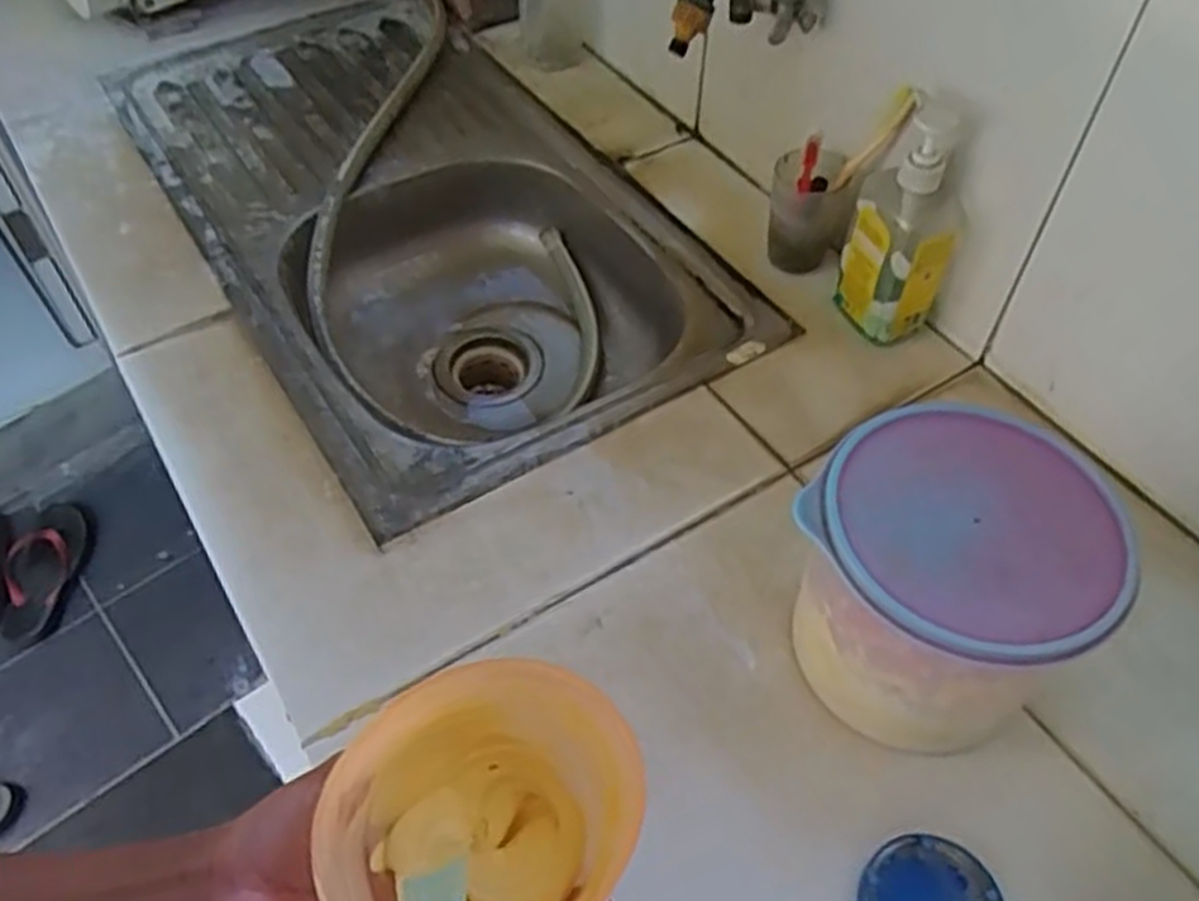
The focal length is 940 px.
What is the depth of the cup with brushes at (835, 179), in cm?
81.1
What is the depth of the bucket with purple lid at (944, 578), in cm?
57.1
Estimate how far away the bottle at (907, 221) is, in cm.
76.1
